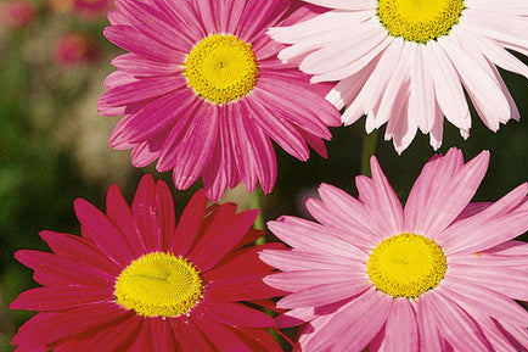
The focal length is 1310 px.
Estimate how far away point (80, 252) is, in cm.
30.9
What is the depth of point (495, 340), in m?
0.283
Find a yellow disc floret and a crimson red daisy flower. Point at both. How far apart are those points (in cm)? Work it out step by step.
Yellow disc floret: at (158, 285), depth ≈ 30.0 cm
Crimson red daisy flower: at (150, 305), depth ≈ 30.1 cm
Difference across the image ≈ 0.5 cm
Depth difference = 30.1 - 30.0 = 0.1 cm
Total distance = √(difference across the image² + depth difference²) = √(0.5² + 0.1²) = 0.5 cm
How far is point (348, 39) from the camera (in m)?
0.294
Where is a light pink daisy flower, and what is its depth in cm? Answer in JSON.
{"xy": [414, 280], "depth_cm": 29.3}
